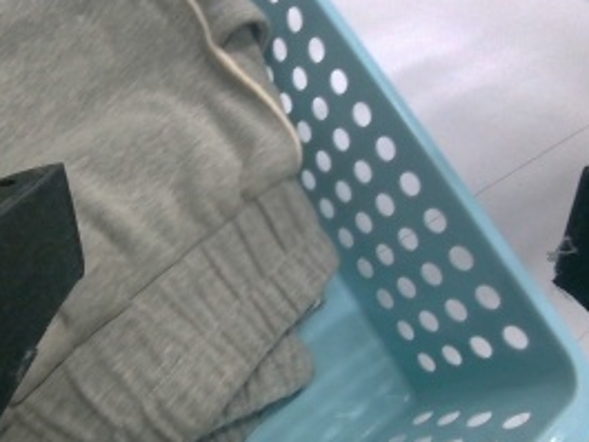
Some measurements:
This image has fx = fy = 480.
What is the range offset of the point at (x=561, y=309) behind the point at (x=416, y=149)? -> 9.8 centimeters
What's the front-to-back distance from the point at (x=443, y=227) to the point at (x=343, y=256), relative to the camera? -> 5.0 centimeters
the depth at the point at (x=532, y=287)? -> 14.5 centimeters
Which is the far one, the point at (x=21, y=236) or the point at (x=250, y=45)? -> the point at (x=250, y=45)
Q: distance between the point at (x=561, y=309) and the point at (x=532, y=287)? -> 13.2 centimeters
